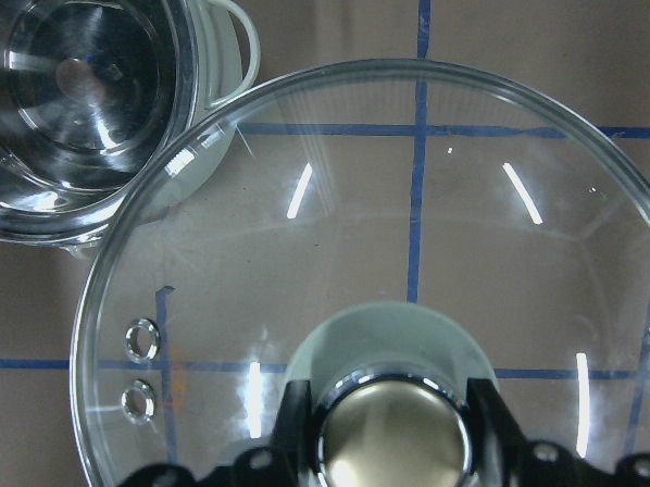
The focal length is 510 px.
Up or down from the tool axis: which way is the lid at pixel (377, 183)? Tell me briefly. Go up.
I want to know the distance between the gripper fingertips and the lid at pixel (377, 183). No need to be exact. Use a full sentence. From the end effector fingertips to the lid at pixel (377, 183) it is 0.31 meters.
